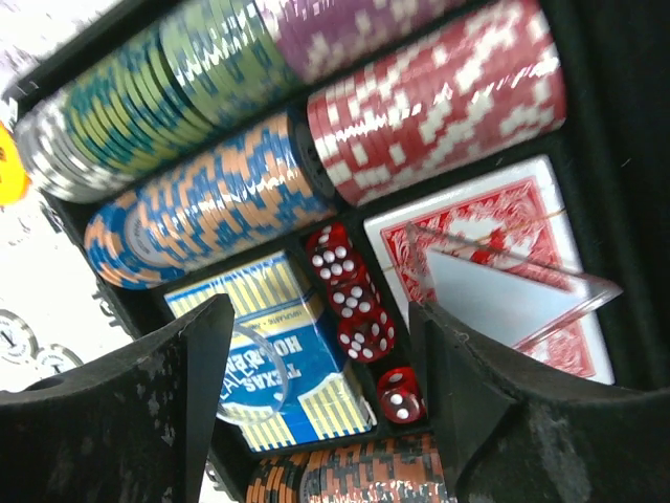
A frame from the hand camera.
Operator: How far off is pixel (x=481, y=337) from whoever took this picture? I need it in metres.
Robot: 0.102 m
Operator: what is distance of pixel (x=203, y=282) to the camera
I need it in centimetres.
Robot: 17.8 cm
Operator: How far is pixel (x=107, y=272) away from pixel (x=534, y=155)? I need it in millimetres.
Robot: 167 mm
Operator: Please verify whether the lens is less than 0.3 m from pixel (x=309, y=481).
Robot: yes
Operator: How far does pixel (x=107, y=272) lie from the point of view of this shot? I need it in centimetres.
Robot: 16.8 cm
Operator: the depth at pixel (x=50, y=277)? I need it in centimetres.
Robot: 23.8 cm
